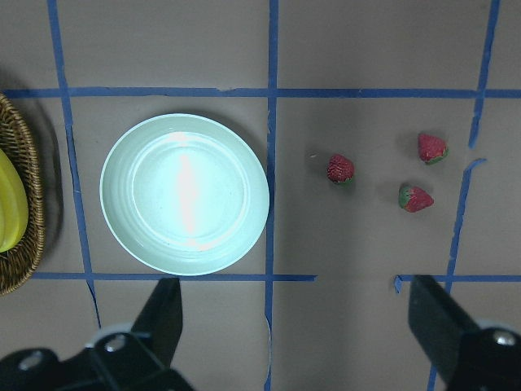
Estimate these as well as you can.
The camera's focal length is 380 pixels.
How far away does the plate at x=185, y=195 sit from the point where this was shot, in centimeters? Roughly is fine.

The depth is 46 cm.

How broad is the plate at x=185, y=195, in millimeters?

About 197 mm across.

